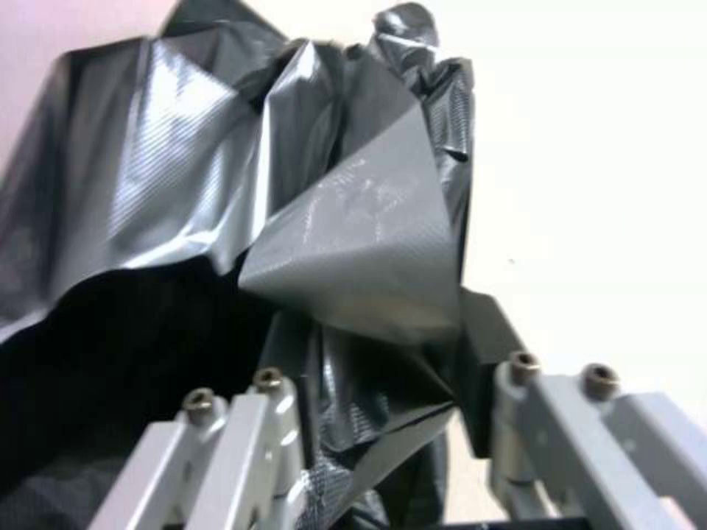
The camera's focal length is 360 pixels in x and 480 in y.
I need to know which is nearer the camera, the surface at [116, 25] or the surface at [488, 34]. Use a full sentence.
The surface at [116, 25] and the surface at [488, 34] differ in depth, and the closer of them is the surface at [116, 25].
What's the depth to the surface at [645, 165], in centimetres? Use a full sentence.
In camera coordinates, the surface at [645, 165] has a depth of 35.4 centimeters.
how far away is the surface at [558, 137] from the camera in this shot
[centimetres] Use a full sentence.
The estimated depth of the surface at [558, 137] from the camera is 34.1 centimeters.
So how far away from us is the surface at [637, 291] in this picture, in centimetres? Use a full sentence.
The surface at [637, 291] appears at a camera distance of 34.5 centimeters.
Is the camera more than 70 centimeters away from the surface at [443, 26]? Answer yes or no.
no
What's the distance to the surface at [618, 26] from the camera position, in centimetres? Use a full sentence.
The camera is separated from the surface at [618, 26] by 35.7 centimeters.
